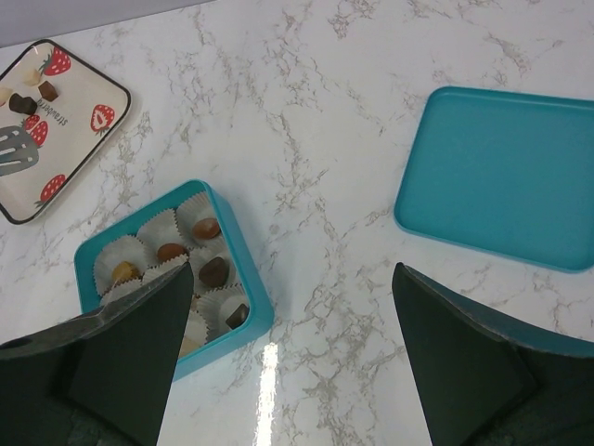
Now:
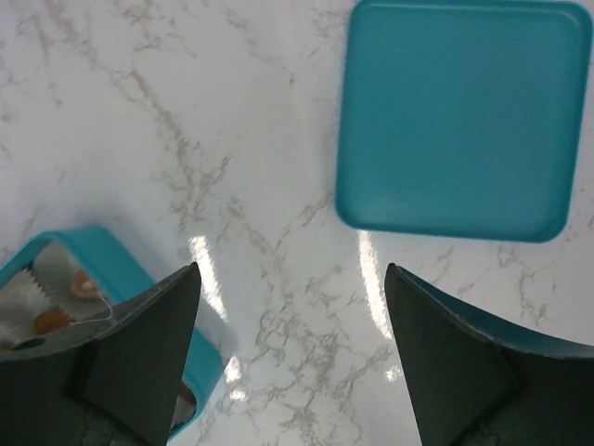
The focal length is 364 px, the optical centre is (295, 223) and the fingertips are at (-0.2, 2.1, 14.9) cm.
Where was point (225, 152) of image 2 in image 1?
[324, 168]
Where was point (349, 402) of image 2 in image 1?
[371, 386]
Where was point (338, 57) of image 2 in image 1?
[417, 121]
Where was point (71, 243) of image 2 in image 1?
[212, 197]
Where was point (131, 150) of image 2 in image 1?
[263, 158]
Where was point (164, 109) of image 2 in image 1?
[292, 137]
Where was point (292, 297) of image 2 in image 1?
[344, 278]
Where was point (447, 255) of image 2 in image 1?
[484, 271]
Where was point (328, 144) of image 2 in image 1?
[398, 172]
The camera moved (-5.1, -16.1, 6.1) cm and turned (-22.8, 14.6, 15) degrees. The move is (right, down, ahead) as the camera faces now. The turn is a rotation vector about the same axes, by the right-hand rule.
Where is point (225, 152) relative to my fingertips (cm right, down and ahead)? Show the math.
In image 1: (324, 168)
Lens distortion: small
Corrected for the turn = (324, 168) rotated by (22.8, -14.6, -15) degrees = (188, 5)
Shift in y = 5 − 152 = -147 px
Pixels from centre = 5 − 223 = -218 px
Depth = (focal length × move down − pixels from centre × move ahead) ÷ shift = (364 × (-16.1) − (-218) × 6.1) ÷ (-147) = (-5860.4 − (-1329.8)) ÷ (-147) = -4530.6 ÷ (-147) = 30.8 cm
Right of the camera = (x − centre x) × depth ÷ focal length = (225 − 295) × 30.8 ÷ 364 = -5.9 cm
Down from the camera = (y − centre y) × depth ÷ focal length = (152 − 223) × 30.8 ÷ 364 = -6.0 cm
From the fingertips = (right, down, depth) − fingertips = (-5.9, -6.0, 30.8) − (-0.2, 2.1, 14.9) = (-5.7, -8.1, 15.9) cm
If I closed now, would that point be between the fingertips? no
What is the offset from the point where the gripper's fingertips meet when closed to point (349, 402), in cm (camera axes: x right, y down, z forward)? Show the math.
In image 1: (371, 386)
Lens distortion: small
Corrected for the turn = (371, 386) rotated by (22.8, -14.6, -15) degrees = (292, 220)
Shift in y = 220 − 402 = -182 px
Pixels from centre = 220 − 223 = -3 px
Depth = (focal length × move down − pixels from centre × move ahead) ÷ shift = (364 × (-16.1) − (-3) × 6.1) ÷ (-182) = (-5860.4 − (-18.3)) ÷ (-182) = -5842.1 ÷ (-182) = 32.1 cm
Right of the camera = (x − centre x) × depth ÷ focal length = (349 − 295) × 32.1 ÷ 364 = 4.8 cm
Down from the camera = (y − centre y) × depth ÷ focal length = (402 − 223) × 32.1 ÷ 364 = 15.8 cm
From the fingertips = (right, down, depth) − fingertips = (4.8, 15.8, 32.1) − (-0.2, 2.1, 14.9) = (5.0, 13.7, 17.2) cm
If I closed now, would that point be between the fingertips? no
